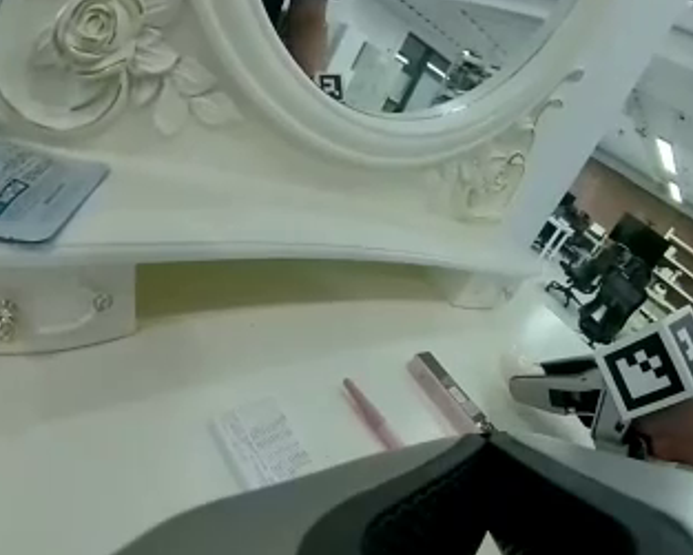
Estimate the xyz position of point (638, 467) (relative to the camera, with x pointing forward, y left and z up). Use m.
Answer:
(0.058, -0.072, -0.053)

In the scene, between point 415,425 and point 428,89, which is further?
point 428,89

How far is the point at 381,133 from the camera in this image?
36.1 cm

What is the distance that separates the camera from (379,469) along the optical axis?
86 mm

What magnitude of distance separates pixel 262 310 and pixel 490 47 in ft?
13.794

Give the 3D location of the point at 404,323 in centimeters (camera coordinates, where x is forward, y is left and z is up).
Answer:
(40.4, -6.7, -5.7)

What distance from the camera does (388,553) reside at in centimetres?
6.4

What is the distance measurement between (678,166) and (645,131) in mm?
652

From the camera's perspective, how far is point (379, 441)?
0.836 ft

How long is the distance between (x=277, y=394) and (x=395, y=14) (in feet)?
17.065

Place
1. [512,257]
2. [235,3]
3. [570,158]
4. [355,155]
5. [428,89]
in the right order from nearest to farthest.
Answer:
[235,3] → [355,155] → [512,257] → [570,158] → [428,89]

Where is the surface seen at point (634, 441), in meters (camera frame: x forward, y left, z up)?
(0.201, -0.238, -0.151)

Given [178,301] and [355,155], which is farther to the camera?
[355,155]

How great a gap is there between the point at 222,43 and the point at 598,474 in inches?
13.55

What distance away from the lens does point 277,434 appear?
8.91 inches

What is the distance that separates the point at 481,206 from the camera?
1.701ft

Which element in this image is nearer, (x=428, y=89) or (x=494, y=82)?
(x=494, y=82)

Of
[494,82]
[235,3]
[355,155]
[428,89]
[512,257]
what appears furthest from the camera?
[428,89]

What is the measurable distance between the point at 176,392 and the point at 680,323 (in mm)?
384

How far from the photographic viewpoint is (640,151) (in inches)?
112.29

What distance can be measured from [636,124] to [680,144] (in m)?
0.611

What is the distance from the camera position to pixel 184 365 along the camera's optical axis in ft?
0.855

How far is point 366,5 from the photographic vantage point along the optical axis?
4.211m
